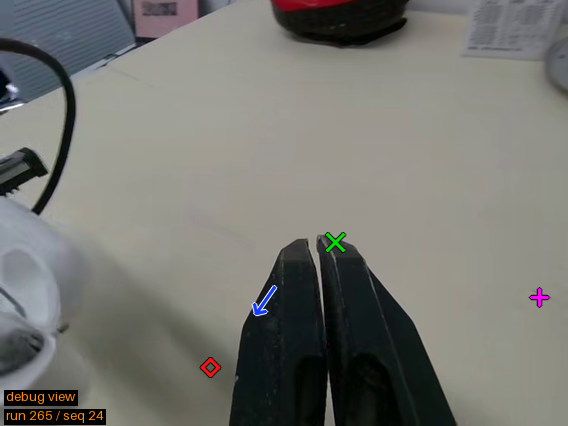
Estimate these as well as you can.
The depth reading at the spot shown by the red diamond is 212 millimetres.
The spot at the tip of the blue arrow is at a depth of 70 millimetres.
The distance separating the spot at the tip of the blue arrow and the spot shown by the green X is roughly 32 millimetres.
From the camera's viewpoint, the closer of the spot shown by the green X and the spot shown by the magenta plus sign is the spot shown by the green X.
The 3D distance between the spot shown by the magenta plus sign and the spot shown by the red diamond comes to 208 millimetres.
